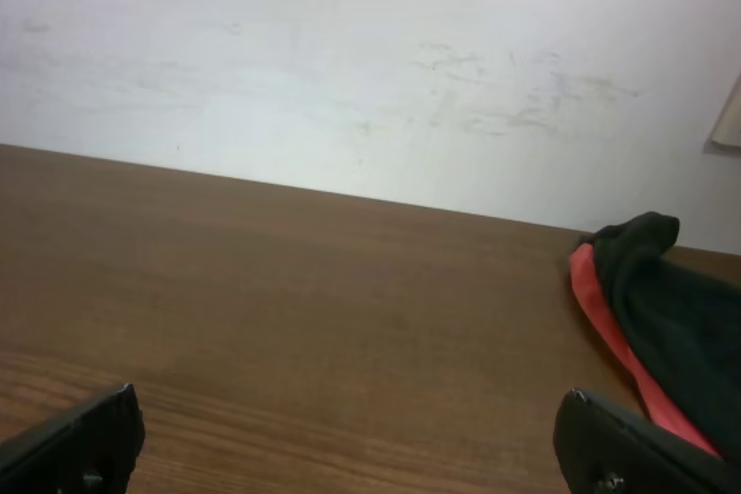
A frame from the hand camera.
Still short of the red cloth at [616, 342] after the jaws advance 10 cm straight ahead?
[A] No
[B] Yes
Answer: B
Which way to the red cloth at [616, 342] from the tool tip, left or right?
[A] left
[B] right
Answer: B
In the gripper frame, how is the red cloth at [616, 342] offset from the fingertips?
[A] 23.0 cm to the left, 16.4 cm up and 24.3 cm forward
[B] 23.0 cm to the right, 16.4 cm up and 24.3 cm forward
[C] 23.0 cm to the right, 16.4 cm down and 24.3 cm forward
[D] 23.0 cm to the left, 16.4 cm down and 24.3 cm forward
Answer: C
